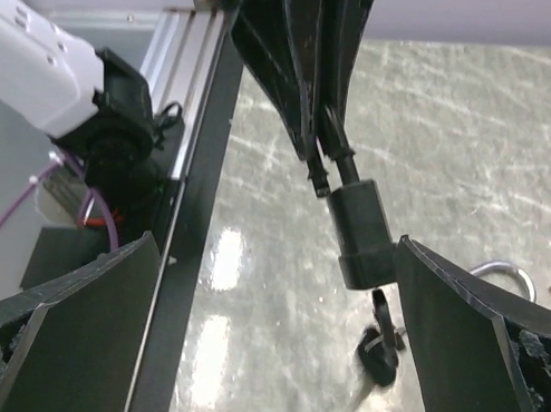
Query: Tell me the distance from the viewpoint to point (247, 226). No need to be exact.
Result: 17 in
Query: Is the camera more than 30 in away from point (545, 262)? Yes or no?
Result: No
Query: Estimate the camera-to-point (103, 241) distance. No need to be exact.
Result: 17 in
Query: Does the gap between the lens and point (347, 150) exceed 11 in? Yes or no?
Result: No
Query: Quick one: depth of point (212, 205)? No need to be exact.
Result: 18 in
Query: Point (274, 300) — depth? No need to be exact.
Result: 16 in
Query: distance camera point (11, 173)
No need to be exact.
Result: 19 in
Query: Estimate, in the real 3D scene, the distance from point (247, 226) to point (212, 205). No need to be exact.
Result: 2 in
